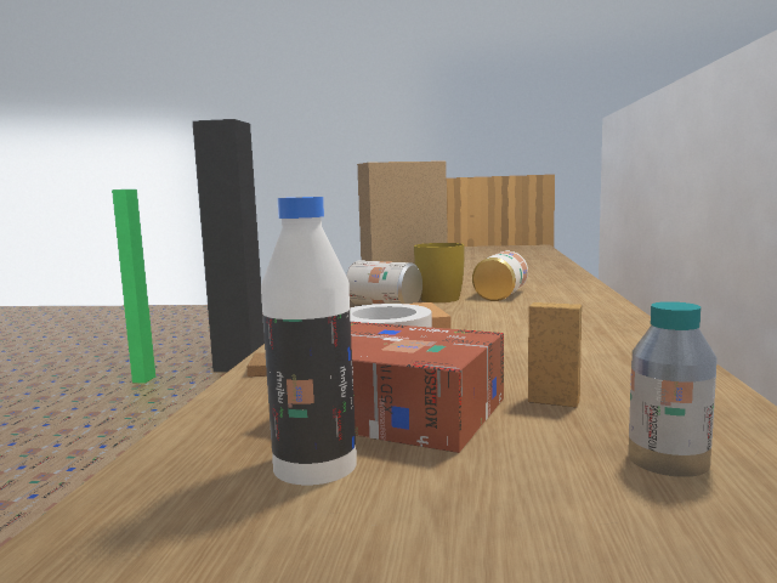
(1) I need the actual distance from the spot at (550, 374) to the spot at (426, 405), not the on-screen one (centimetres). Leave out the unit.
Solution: 13.9
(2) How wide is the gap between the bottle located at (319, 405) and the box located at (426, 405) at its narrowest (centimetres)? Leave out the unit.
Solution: 2.6
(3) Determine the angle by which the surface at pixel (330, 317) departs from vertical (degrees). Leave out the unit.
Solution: 1
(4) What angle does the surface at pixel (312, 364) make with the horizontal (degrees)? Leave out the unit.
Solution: 90
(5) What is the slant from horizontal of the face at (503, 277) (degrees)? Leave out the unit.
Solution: 90
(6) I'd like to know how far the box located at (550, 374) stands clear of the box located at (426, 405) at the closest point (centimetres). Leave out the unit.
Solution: 2.2
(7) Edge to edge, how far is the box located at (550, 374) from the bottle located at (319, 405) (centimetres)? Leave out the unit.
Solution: 17.9
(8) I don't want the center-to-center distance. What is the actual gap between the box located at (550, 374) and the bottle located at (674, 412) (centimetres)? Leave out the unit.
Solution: 8.1
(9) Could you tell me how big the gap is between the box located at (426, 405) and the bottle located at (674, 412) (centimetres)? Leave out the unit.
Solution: 11.1
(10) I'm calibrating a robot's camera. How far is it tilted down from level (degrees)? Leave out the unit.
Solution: 10
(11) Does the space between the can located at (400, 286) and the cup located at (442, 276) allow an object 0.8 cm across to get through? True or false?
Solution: true
